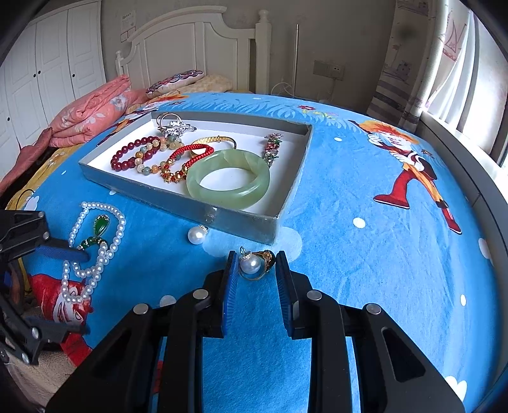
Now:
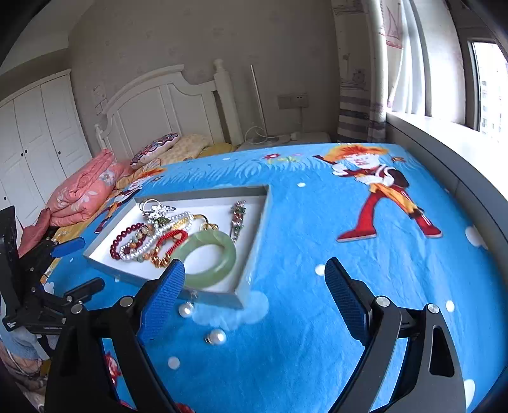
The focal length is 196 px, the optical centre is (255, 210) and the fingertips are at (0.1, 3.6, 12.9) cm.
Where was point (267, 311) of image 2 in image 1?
[300, 252]
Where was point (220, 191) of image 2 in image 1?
[255, 118]
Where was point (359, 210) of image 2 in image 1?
[393, 180]
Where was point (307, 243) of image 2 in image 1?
[344, 192]
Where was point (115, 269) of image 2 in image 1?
[114, 177]
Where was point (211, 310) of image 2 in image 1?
[229, 240]
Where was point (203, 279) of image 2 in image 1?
[228, 198]
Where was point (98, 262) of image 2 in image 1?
[96, 169]
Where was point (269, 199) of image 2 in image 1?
[311, 138]
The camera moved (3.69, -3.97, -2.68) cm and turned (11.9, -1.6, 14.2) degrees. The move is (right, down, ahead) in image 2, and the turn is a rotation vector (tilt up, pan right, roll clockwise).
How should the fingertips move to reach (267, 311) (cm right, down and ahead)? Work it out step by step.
In image 1: (300, 252)
Lens distortion: noticeable, but triangulation still works here
Without the rotation = (300, 252) rotated by (-11.9, 1.6, -14.2) degrees = (324, 283)
Disparity in x = 324 - 267 = 57 px
Pixels from centre = 324 - 255 = 69 px
Depth = (focal length · move right - pixels from centre · move ahead) / disparity = (196 · 3.69 - 69 · (-2.68)) / 57 = (723.24 - (-184.92)) / 57 = 908.16 / 57 = 15.9 cm
Right of the camera ≈ 1.0 cm
Down from the camera ≈ 9.1 cm
From the fingertips = (right, down, depth) - fingertips = (1.0, 9.1, 15.9) - (0.1, 3.6, 12.9) = (0.9, 5.5, 3.0) cm
Would closing now pinch that exact spot? no
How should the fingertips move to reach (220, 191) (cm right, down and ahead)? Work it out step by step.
In image 1: (255, 118)
Lens distortion: too large to triangulate
Depth ≈ 29.9 cm
Right of the camera ≈ -5.5 cm
Down from the camera ≈ -2.9 cm
From the fingertips = (right, down, depth) - fingertips = (-5.5, -2.9, 29.9) - (0.1, 3.6, 12.9) = (-5.6, -6.5, 17.0) cm
Would closing now pinch that exact spot? no
